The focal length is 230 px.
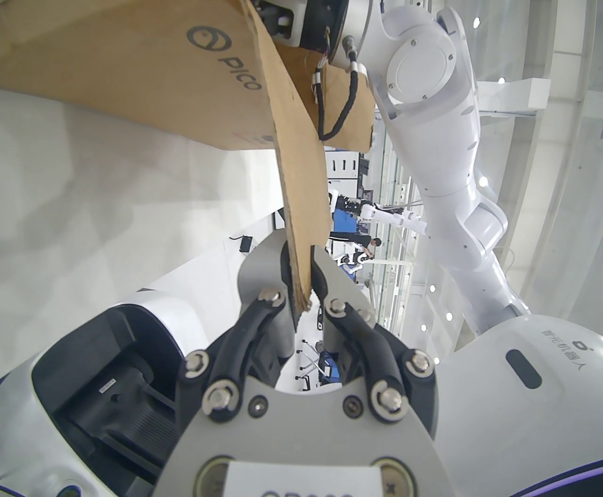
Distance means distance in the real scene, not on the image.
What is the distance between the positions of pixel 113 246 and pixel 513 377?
52.2 cm

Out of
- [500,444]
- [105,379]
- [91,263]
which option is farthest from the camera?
[105,379]

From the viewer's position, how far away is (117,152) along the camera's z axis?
196 millimetres

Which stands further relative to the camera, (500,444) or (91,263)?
(500,444)

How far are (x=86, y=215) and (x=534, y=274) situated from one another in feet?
20.955

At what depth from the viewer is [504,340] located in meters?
0.353

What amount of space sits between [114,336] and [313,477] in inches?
28.85

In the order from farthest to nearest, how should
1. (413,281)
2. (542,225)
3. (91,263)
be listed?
(413,281)
(542,225)
(91,263)

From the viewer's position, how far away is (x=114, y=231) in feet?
0.656

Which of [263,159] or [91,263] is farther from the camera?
[263,159]

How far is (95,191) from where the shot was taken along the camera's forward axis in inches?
7.11

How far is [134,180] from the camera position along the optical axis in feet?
0.713

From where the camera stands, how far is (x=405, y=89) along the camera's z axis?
0.247 metres

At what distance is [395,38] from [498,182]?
19.916ft

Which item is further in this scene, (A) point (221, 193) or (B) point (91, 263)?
(A) point (221, 193)

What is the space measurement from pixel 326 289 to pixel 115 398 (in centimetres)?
72.9

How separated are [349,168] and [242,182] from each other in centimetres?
290.2

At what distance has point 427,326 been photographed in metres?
6.508

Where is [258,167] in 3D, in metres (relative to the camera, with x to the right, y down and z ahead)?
(-0.111, -0.182, 0.502)

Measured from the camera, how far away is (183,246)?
0.296 meters

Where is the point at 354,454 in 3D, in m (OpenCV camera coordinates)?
(0.011, 0.048, 0.050)

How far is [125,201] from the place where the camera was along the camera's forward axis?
20.8 cm

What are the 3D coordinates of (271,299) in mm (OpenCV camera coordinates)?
(-14, 20, 87)
